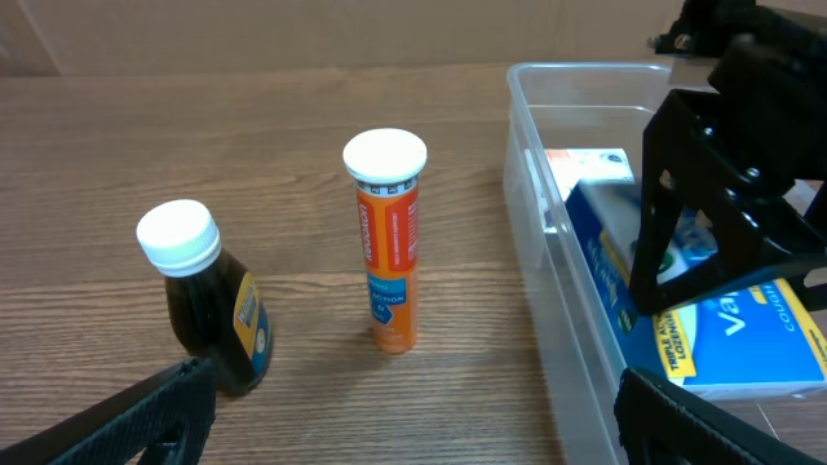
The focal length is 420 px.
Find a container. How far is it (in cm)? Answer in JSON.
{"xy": [584, 103], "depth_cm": 34.0}
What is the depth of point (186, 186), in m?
0.376
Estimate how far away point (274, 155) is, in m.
0.412
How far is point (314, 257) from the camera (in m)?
0.313
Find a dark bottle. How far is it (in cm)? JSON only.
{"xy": [220, 320], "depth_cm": 19.6}
